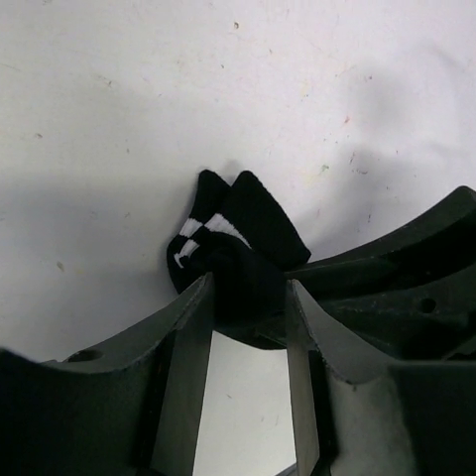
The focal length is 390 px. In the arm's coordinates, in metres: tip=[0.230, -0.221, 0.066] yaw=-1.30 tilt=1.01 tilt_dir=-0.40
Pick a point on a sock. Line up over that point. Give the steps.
Sock: pixel (212, 188)
Spot straight below the gripper: (179, 265)
Gap right in the image ≈ 0.021 m
Gap up in the image ≈ 0.036 m
Image right, in the arm's axes = (cos(yaw), sin(yaw)) = (cos(-1.30), sin(-1.30)) = (0.267, -0.964)
Image up, in the arm's axes = (-sin(yaw), cos(yaw)) = (0.964, 0.267)
Move = gap right × image right + gap up × image up = 0.021 × (0.267, -0.964) + 0.036 × (0.964, 0.267) = (0.040, -0.011) m
Goal = tip + move = (0.230, -0.221) + (0.040, -0.011) = (0.270, -0.232) m
Length of the move = √(0.040² + (-0.011)²) = 0.041 m
Lined up already (within 0.02 m)? 0.041 ≥ 0.02, so no
